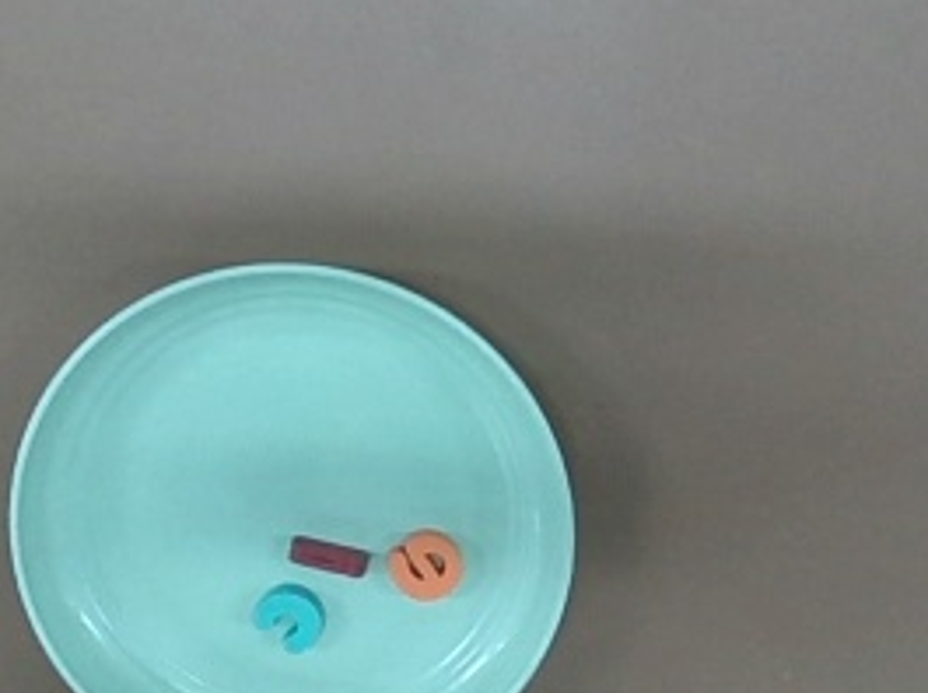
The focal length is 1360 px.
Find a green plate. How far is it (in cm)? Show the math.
Location: (253, 407)
Endpoints: (12, 530), (572, 530)
Apparent span = 572 - 12 = 560 px
Real span ≈ 19.7 cm
Distance = focal length × real span / apparent span = 1360 × 19.7 / 560 = 47.8 cm
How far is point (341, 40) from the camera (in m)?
0.464
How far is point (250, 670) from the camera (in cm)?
50.8
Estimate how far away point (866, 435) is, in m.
0.487
